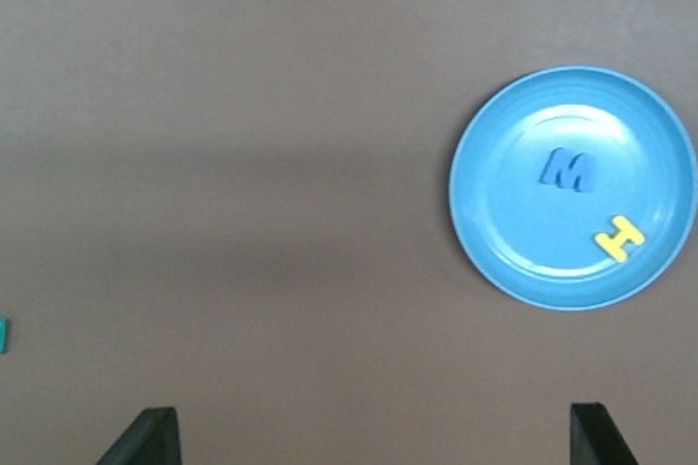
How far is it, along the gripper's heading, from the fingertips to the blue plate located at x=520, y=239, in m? 0.38
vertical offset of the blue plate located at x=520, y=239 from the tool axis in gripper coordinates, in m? 0.04 down
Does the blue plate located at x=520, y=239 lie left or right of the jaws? right
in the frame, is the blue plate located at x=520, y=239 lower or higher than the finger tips higher
